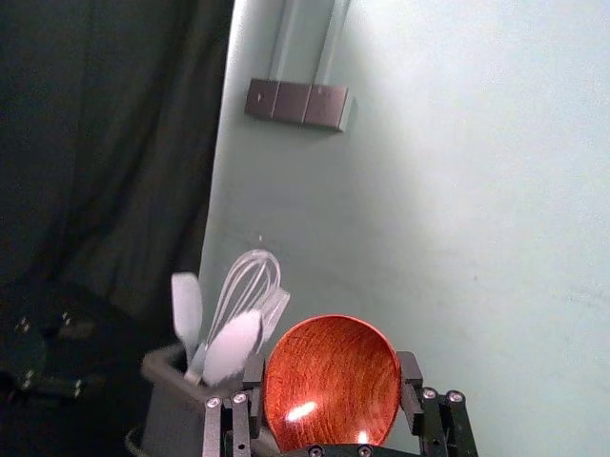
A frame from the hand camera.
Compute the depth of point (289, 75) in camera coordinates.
Depth: 35.5 inches.
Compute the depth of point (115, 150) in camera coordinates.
Depth: 32.4 inches.
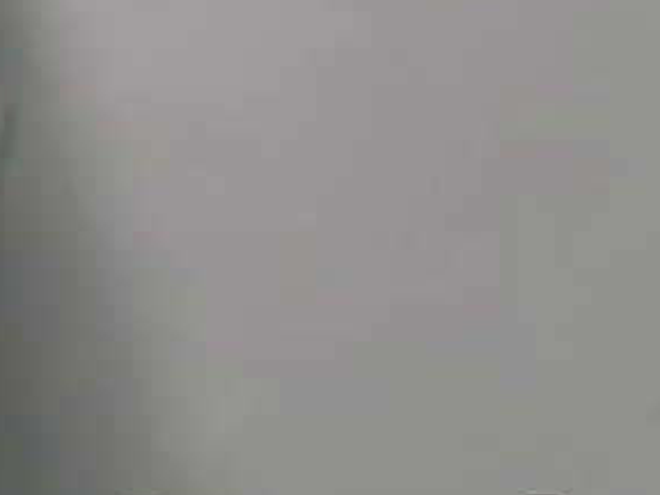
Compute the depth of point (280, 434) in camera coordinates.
Depth: 28.0 inches.
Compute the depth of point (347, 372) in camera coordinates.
Depth: 28.1 inches.
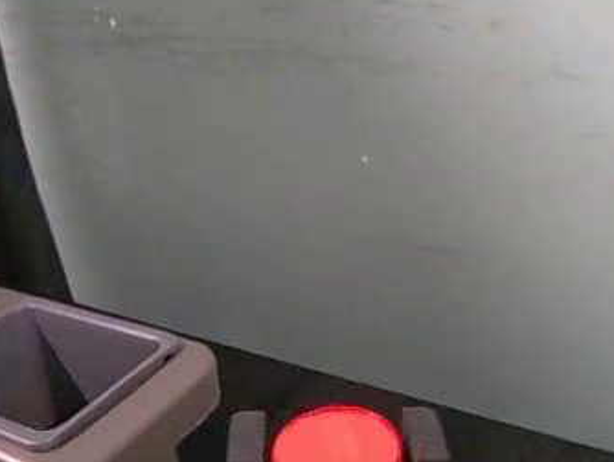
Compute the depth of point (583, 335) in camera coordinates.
Depth: 27.4 inches.
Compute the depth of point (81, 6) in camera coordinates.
Depth: 33.2 inches.
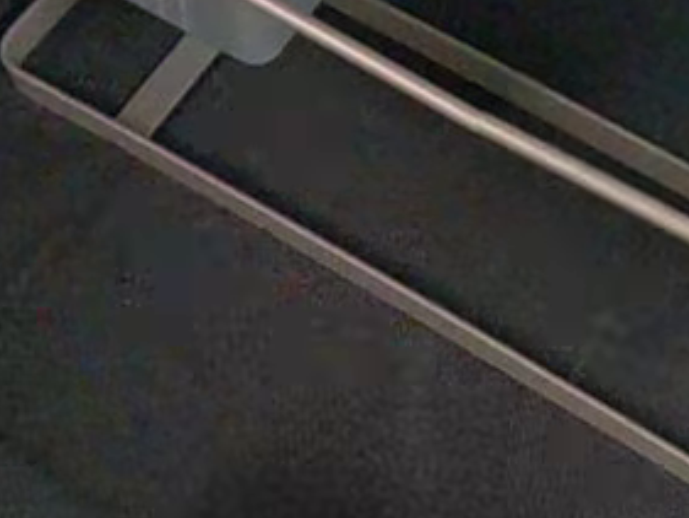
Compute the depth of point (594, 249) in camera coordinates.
Depth: 8.9 inches.
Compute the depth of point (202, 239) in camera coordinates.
Depth: 8.8 inches.
